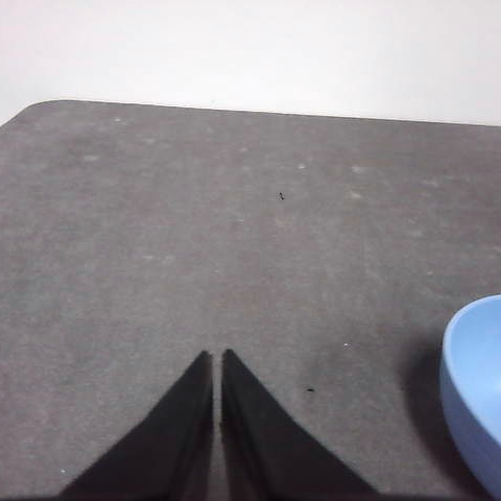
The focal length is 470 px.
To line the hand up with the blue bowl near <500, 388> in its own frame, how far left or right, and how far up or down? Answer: Go 157 millimeters to the right and 94 millimeters down.
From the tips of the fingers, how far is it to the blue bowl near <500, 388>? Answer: I'd put it at 217 millimeters.
